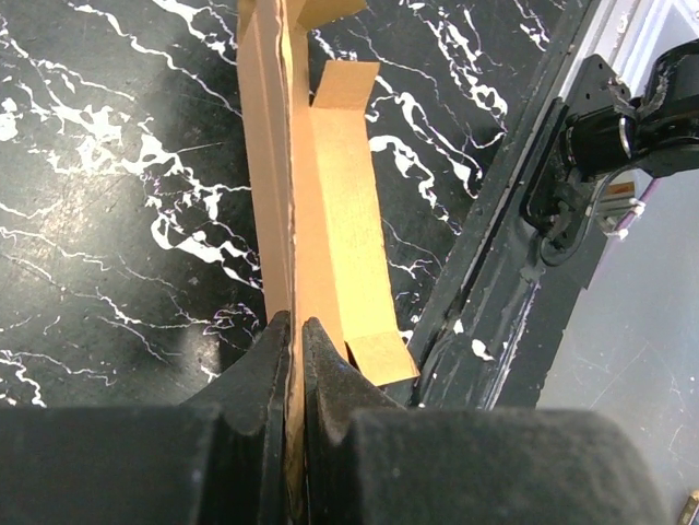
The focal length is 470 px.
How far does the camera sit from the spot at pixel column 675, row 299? 57.0 cm.
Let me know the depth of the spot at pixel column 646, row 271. 54.4 cm.
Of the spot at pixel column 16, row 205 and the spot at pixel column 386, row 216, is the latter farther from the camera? Yep.
